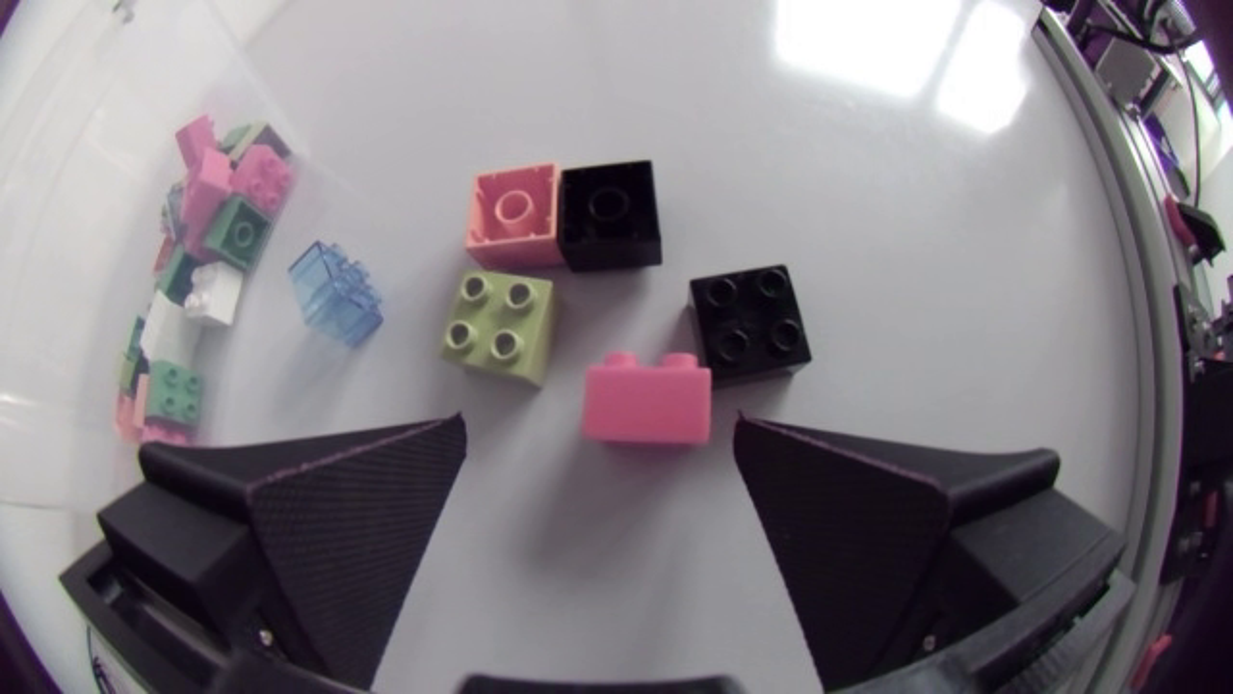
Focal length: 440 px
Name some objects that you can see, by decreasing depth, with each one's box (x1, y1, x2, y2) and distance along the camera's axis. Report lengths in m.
1. pink toy brick: [231, 145, 293, 218], 0.180 m
2. green toy brick: [204, 195, 272, 270], 0.173 m
3. green toy brick: [220, 121, 291, 164], 0.160 m
4. pink toy brick: [466, 164, 564, 270], 0.151 m
5. black toy brick: [557, 160, 663, 272], 0.143 m
6. translucent blue toy brick: [289, 241, 383, 347], 0.138 m
7. light green toy brick: [441, 272, 557, 386], 0.134 m
8. black toy brick: [690, 266, 811, 387], 0.123 m
9. pink toy brick: [584, 353, 711, 443], 0.108 m

